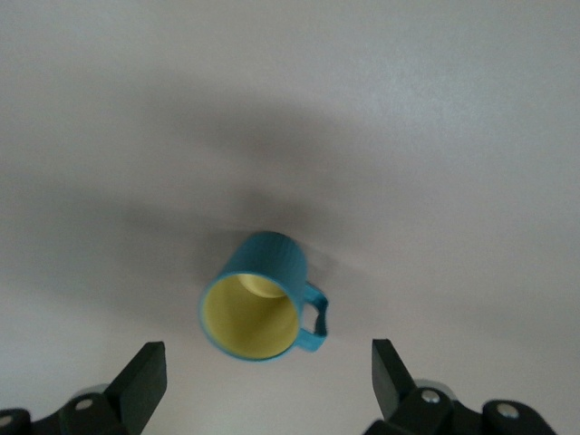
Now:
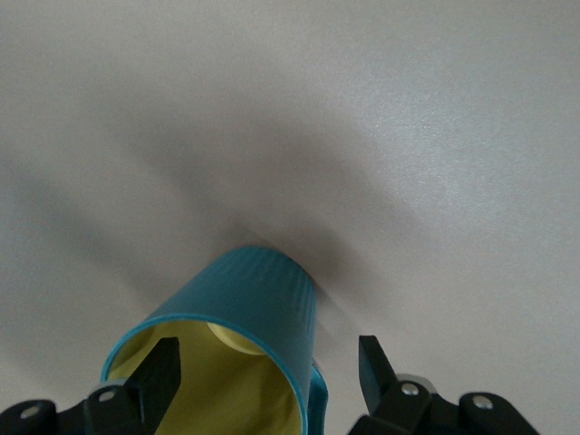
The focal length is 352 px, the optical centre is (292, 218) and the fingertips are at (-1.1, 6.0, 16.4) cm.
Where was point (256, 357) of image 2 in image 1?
[278, 299]
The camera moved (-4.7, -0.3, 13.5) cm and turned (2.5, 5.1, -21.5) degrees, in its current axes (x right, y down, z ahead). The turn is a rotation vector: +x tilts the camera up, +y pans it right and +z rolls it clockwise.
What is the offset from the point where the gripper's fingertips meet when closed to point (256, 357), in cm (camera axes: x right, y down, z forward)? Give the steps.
In image 1: (278, 299)
Lens distortion: small
Corrected for the turn = (278, 299) rotated by (-2.5, -5.1, 21.5) degrees = (214, 299)
Disparity in y = 299 - 357 = -58 px
Pixels from centre = 299 - 218 = 81 px
Depth = (focal length · move down - pixels from centre · move ahead) / disparity = (352 · (-0.3) - 81 · 13.5) / (-58) = (-105.6 - 1093.5) / (-58) = -1199.1 / (-58) = 20.7 cm
Right of the camera = (x - centre x) · depth / focal length = (256 - 292) · 20.7 / 352 = -2.1 cm
Down from the camera = (y - centre y) · depth / focal length = (357 - 218) · 20.7 / 352 = 8.2 cm
Offset = (right, down, depth) - fingertips = (-2.1, 8.2, 20.7) - (-1.1, 6.0, 16.4) = (-1.0, 2.2, 4.3) cm
Between the fingers? no
